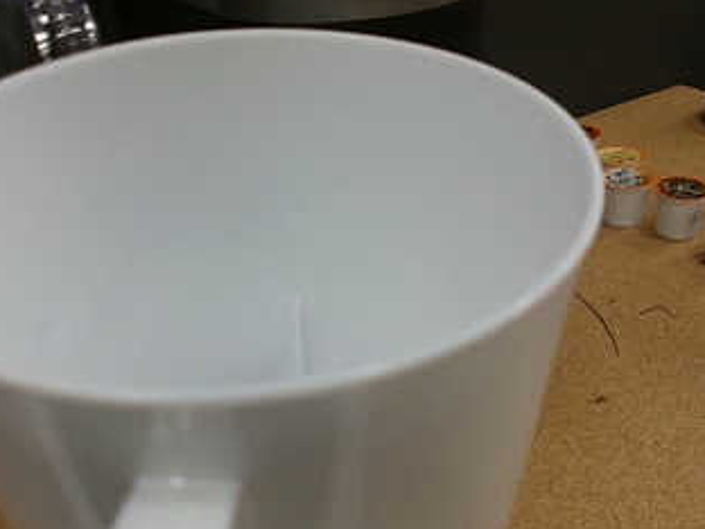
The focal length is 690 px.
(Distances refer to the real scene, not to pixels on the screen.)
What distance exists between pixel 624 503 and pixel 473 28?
0.275 meters

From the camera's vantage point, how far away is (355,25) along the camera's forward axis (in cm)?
25.0

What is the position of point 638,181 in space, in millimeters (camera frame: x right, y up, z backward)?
(264, 76, -639)

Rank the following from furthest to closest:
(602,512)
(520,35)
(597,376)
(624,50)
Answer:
(624,50)
(520,35)
(597,376)
(602,512)

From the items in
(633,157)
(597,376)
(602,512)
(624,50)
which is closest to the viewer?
(602,512)

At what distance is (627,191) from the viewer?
628 millimetres

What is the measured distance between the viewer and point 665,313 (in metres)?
0.535

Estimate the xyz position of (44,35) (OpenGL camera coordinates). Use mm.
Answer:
(-142, 105, -323)

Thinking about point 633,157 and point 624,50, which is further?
point 624,50

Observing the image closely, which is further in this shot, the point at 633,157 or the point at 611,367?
the point at 633,157

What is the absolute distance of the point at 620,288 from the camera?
0.568 meters

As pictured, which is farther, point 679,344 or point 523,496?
point 679,344

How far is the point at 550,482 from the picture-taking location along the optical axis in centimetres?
40.6

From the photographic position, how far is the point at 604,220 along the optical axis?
66.0 cm

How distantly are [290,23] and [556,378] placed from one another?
32.7 cm

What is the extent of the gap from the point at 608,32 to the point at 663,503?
0.634 meters

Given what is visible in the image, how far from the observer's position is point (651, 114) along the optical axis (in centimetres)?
88.8

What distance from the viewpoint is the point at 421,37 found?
0.851 feet

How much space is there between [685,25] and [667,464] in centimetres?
72.6

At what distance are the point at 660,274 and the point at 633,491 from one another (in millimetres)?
241

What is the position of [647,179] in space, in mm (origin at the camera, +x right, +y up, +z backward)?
(273, 78, -642)

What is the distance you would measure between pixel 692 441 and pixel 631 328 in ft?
0.376

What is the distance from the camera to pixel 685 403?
452mm
